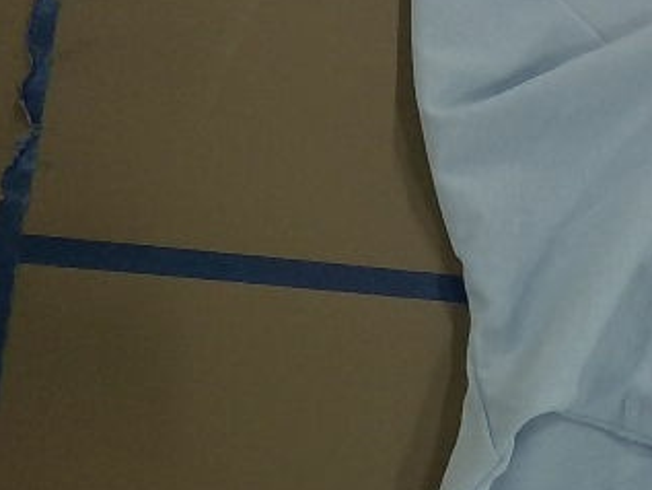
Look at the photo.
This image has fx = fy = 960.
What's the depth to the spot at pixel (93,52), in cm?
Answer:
34.8 cm
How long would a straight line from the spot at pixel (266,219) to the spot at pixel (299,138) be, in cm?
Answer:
3.3 cm
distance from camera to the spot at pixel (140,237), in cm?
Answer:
33.1 cm
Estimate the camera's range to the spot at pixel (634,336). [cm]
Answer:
33.3 cm
